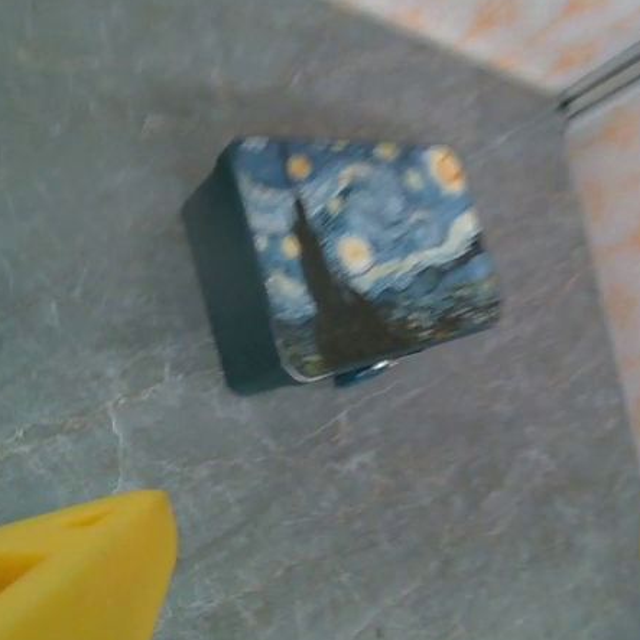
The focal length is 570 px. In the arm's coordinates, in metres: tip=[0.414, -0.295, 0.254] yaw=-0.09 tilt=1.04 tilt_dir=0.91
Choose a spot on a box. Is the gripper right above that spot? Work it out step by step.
Box: pixel (364, 256)
Going straight down, the gripper lands at: (68, 521)
Offset right in the image ≈ 0.108 m
Offset up in the image ≈ 0.139 m
Image right, in the arm's axes = (cos(yaw), sin(yaw)) = (cos(-0.09), sin(-0.09)) = (0.996, -0.090)
Image up, in the arm's axes = (-sin(yaw), cos(yaw)) = (0.090, 0.996)
Move = offset right × image right + offset up × image up = 0.108 × (0.996, -0.090) + 0.139 × (0.090, 0.996) = (0.120, 0.129) m
Goal = tip + move = (0.414, -0.295) + (0.120, 0.129) = (0.534, -0.166) m
Distance to move = √(0.120² + 0.129²) = 0.176 m
Lined up (within 0.02 m)? 0.176 ≥ 0.02, so no
